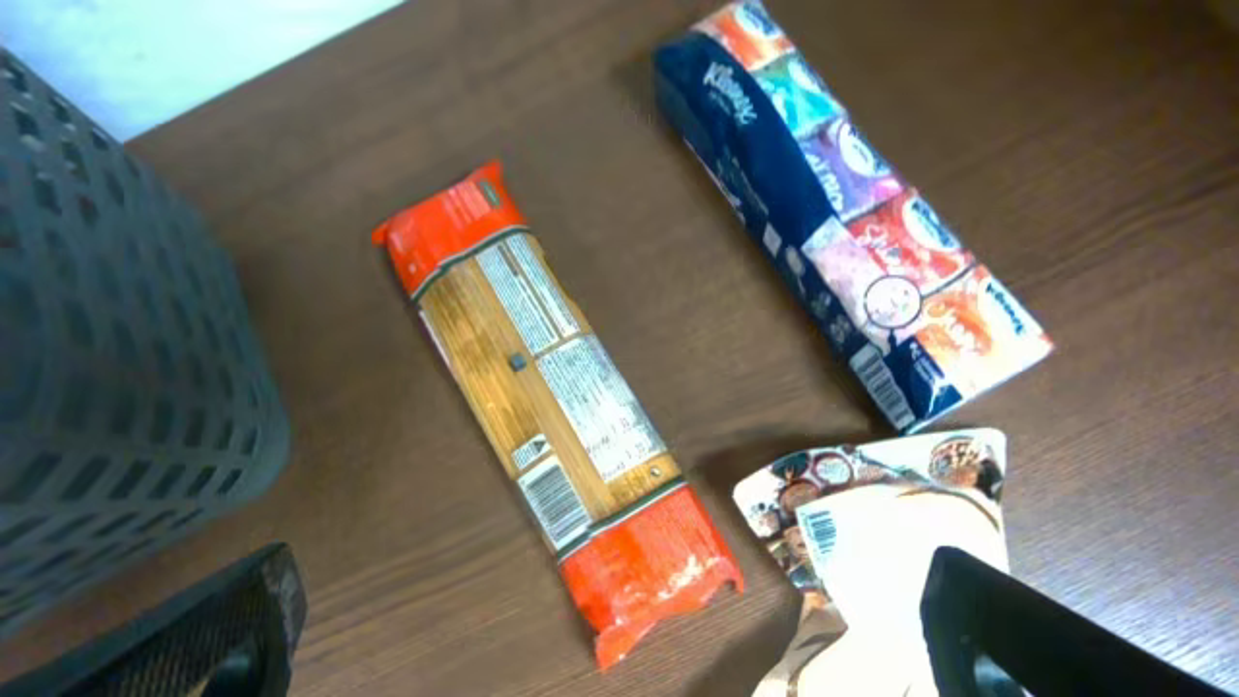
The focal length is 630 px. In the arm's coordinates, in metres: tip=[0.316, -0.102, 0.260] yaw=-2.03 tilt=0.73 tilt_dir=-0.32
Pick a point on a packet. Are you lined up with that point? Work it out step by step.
Packet: pixel (634, 541)
Going straight down, the gripper lands at: (674, 551)
Offset right in the picture ≈ -0.021 m
Offset up in the picture ≈ 0.005 m
Picture right, in the arm's axes = (cos(yaw), sin(yaw)) = (cos(-2.03), sin(-2.03)) = (-0.443, -0.896)
Picture up, in the arm's axes = (-sin(yaw), cos(yaw)) = (0.896, -0.443)
Move = offset right · picture right + offset up · picture up = -0.021 · (-0.443, -0.896) + 0.005 · (0.896, -0.443) = (0.014, 0.017) m
New position = tip + move = (0.316, -0.102) + (0.014, 0.017) = (0.330, -0.085) m
Distance to move = √(0.014² + 0.017²) = 0.022 m
Lined up (within 0.02 m)? 0.022 ≥ 0.02, so no
